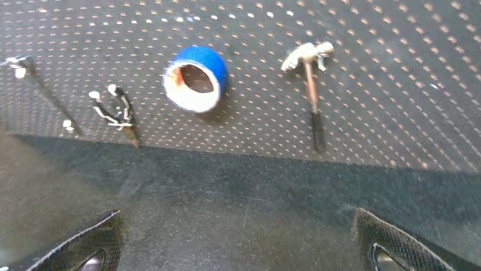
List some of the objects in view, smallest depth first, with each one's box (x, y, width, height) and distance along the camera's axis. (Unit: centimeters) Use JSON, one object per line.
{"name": "hammer", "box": [281, 42, 53, 111], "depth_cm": 33.9}
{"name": "black pegboard", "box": [0, 0, 481, 172], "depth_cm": 34.4}
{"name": "blue tape roll", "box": [164, 47, 64, 66], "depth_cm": 34.9}
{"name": "pliers", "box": [89, 84, 51, 64], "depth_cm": 53.5}

